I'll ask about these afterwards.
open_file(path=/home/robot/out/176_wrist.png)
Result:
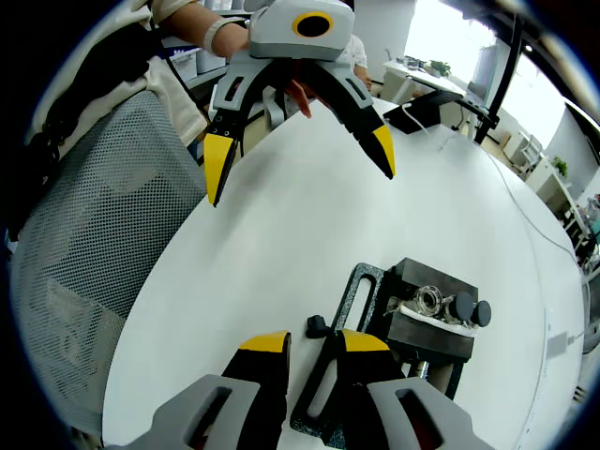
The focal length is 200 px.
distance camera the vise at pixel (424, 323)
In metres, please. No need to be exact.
about 0.11m
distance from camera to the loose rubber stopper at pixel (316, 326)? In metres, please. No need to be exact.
about 0.13m
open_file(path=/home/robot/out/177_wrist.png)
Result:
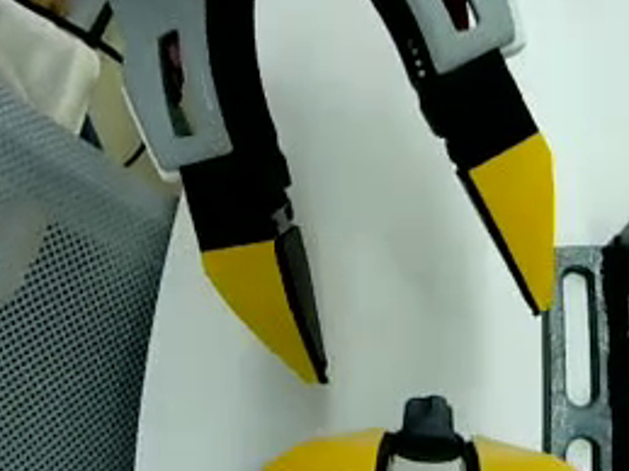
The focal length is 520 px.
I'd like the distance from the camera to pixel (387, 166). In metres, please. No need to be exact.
about 0.25m
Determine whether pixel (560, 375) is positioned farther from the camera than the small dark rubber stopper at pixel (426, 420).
yes
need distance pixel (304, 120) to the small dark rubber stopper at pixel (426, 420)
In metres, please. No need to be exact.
about 0.19m
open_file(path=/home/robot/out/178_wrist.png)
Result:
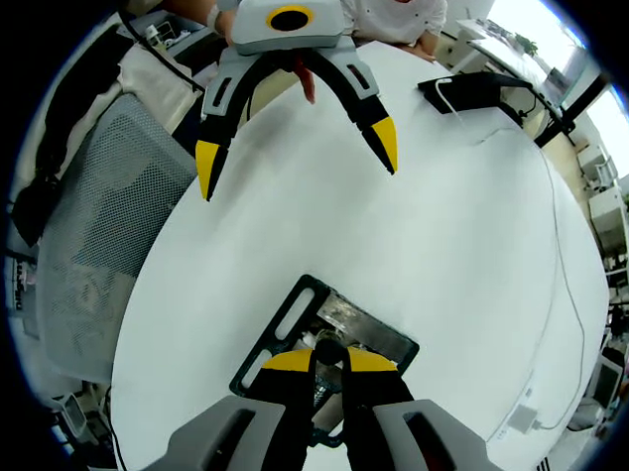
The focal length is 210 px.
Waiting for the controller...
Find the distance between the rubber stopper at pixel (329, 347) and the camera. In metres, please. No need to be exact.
about 0.11m
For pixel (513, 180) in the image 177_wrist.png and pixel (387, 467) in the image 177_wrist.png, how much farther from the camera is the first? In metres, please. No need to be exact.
about 0.02m
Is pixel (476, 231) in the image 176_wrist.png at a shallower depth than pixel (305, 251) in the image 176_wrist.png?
no
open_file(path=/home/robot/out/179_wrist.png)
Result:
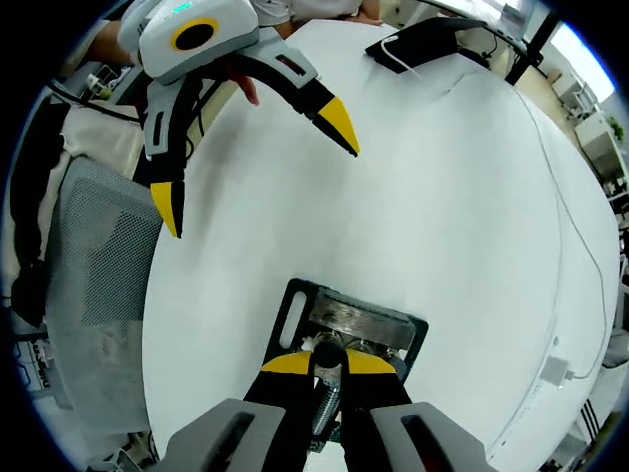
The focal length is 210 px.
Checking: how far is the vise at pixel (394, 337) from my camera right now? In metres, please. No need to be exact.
about 0.13m
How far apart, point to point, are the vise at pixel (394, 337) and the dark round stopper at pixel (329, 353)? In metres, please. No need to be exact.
about 0.05m
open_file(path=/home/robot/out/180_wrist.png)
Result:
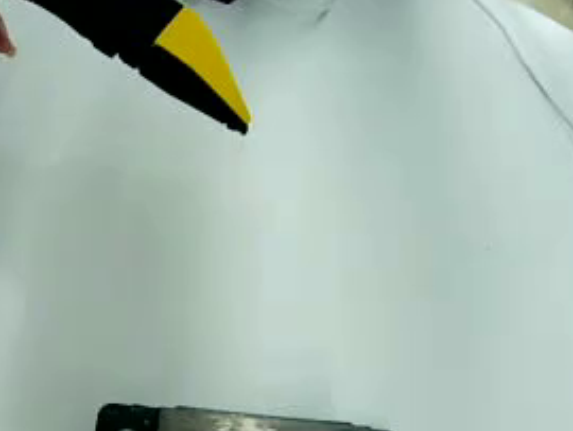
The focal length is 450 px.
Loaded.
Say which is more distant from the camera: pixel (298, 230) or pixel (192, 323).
pixel (298, 230)
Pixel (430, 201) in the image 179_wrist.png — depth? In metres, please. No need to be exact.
about 0.19m
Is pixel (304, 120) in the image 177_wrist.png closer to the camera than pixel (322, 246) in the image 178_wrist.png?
no
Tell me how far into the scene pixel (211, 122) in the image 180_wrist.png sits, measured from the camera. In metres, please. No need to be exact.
about 0.27m
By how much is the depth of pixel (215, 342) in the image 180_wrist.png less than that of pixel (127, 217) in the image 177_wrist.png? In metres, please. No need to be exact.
0.07m
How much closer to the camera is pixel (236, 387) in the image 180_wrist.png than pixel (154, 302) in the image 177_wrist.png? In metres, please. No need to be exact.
0.09m
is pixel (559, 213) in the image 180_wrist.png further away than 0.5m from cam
no
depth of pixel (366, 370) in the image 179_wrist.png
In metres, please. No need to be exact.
about 0.08m
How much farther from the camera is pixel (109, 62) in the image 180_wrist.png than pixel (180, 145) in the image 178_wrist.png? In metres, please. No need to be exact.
0.08m
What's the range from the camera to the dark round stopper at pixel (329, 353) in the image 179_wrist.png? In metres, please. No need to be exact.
about 0.11m
